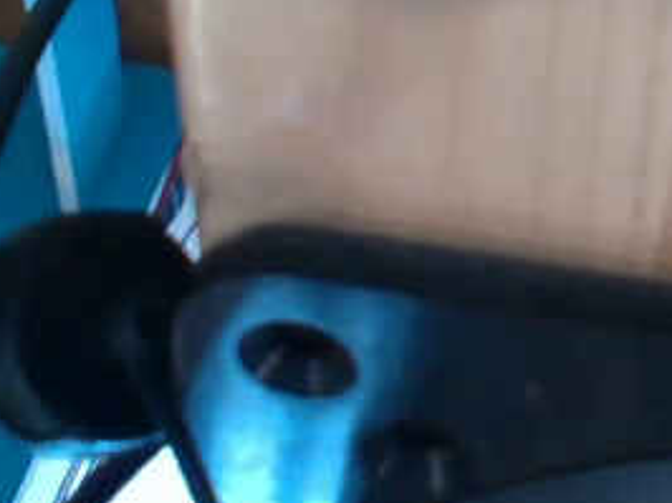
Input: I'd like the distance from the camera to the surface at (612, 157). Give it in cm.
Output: 13.2 cm
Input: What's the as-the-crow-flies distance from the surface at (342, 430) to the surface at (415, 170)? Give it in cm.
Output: 3.5 cm
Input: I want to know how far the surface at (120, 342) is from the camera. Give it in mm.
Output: 164 mm
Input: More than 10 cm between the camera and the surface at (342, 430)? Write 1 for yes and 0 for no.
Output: 1
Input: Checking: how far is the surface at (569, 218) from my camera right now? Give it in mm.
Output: 139 mm
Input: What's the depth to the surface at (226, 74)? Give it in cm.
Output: 13.6 cm
